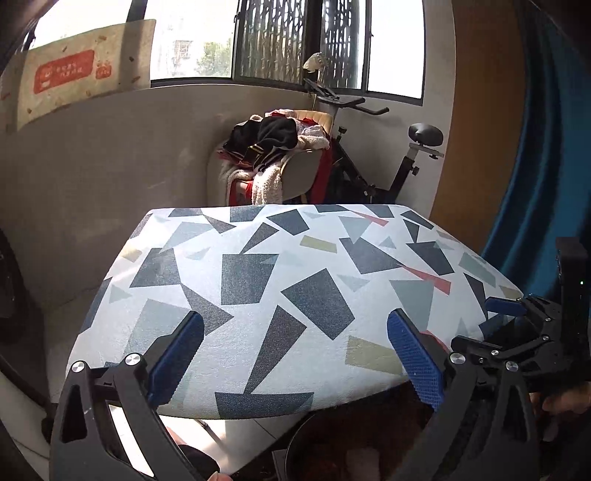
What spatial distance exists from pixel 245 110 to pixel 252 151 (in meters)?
0.467

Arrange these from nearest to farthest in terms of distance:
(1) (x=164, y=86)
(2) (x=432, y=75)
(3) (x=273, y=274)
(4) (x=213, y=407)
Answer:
(4) (x=213, y=407) < (3) (x=273, y=274) < (1) (x=164, y=86) < (2) (x=432, y=75)

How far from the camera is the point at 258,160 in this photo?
1.068 meters

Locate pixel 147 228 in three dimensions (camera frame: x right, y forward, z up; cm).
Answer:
(-40.0, 52.7, 4.7)

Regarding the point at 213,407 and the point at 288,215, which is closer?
the point at 213,407

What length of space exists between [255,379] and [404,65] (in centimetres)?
191.0

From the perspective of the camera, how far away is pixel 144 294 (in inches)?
13.50

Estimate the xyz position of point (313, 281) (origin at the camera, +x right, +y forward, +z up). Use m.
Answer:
(0.035, 0.417, -0.065)

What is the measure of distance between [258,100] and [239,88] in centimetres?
17.2

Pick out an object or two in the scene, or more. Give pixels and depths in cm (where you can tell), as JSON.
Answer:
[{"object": "blue curtain", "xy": [546, 167]}, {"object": "table", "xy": [277, 281], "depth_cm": 41.2}, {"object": "sleeve", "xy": [364, 460]}, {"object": "bin", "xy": [306, 447]}, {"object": "exercise bike", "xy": [409, 158], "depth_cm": 106.7}]

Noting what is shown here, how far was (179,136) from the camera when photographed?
1037mm

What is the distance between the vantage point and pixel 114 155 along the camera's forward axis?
806 millimetres

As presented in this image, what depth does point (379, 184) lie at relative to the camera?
4.921ft

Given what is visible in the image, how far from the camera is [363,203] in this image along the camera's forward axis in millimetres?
1277

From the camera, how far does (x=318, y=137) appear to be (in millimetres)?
1017

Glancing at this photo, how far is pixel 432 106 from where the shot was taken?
1035 millimetres

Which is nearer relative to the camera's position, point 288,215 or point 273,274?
point 273,274

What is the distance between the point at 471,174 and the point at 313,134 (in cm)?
75.8
